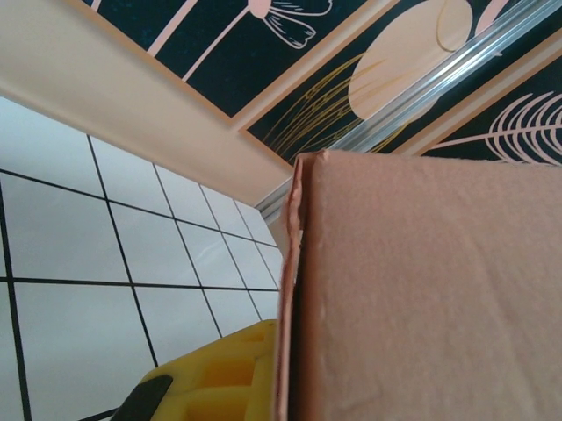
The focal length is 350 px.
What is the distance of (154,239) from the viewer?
1.259ft

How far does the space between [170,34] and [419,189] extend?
0.401 m

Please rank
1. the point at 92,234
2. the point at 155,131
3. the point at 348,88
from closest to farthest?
the point at 92,234
the point at 155,131
the point at 348,88

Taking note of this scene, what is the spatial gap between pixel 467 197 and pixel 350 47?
1.737 feet

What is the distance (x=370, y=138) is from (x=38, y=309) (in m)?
0.641

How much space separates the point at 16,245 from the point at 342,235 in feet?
0.894

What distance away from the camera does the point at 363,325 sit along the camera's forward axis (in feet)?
0.176

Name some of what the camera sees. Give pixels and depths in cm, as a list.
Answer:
- card (421, 289): 5.8 cm

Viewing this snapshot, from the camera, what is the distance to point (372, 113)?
2.318 ft

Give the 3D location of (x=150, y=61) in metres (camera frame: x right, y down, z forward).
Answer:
(-0.150, -0.176, 0.402)

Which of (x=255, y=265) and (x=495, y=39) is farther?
(x=495, y=39)

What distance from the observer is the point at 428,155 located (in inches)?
26.81

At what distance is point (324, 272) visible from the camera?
0.059m

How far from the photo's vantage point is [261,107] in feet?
1.795

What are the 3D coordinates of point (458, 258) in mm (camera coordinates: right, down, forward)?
(32, 8, 62)

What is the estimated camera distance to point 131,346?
27.5 cm

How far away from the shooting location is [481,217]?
0.224ft

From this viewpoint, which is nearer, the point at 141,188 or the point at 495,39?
the point at 141,188
